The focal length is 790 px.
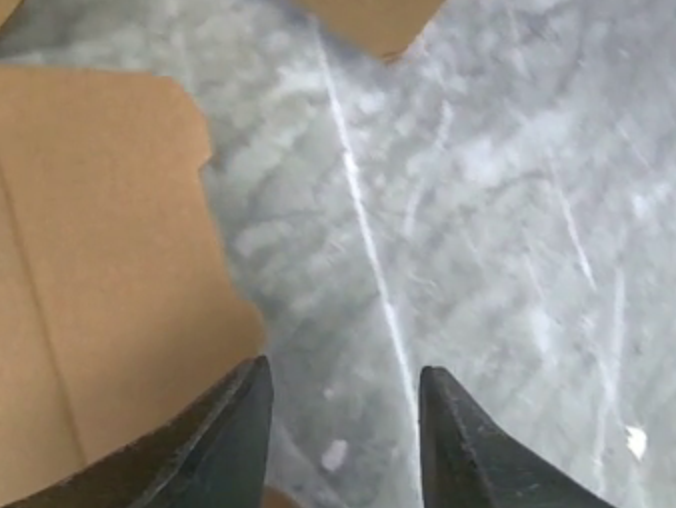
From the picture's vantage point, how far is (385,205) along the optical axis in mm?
217

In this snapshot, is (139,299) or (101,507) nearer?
(101,507)

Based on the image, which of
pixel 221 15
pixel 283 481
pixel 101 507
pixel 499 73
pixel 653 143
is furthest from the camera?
pixel 653 143

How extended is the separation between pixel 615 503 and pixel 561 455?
25mm

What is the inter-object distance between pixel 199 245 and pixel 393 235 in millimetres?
56

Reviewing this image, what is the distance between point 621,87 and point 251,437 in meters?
0.207

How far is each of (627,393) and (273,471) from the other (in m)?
0.122

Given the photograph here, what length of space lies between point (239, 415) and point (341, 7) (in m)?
0.130

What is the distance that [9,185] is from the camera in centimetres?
17.1

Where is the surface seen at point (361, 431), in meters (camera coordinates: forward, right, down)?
(0.198, 0.006, 0.045)

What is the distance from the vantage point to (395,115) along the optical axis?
22.6 centimetres

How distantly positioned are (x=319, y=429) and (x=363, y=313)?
0.033 meters

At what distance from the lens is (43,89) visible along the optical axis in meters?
0.180

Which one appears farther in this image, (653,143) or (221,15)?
(653,143)

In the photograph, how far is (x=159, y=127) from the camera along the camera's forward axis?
0.625 ft

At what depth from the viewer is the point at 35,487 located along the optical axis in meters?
0.160

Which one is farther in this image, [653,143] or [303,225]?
[653,143]

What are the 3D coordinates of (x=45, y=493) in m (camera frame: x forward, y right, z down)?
(0.087, -0.032, 0.026)

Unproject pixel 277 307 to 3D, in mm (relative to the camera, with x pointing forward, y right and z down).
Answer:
(195, -15, 13)

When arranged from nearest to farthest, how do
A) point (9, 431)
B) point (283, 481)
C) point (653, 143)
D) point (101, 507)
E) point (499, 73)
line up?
point (101, 507)
point (9, 431)
point (283, 481)
point (499, 73)
point (653, 143)

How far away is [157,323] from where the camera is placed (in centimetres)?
17.8

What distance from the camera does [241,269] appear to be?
19.3cm

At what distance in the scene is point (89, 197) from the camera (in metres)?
0.178
